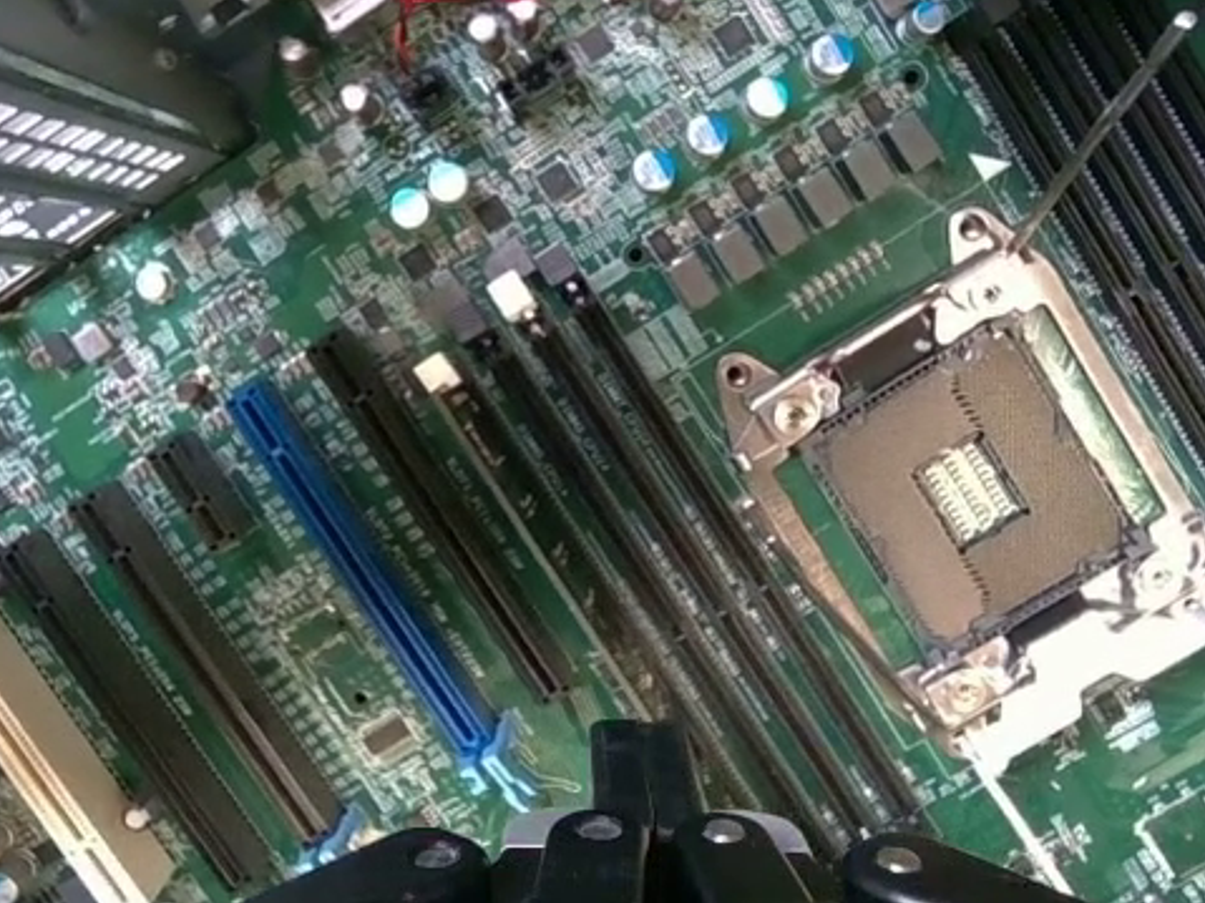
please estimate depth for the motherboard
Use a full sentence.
Relative to the camera, the motherboard sits at a depth of 20.3 cm.
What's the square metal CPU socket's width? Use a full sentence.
The width across the square metal CPU socket works out to 4.9 cm.
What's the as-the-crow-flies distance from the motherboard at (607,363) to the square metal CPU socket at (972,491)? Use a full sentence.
distance from the motherboard at (607,363) to the square metal CPU socket at (972,491) is roughly 8.3 cm
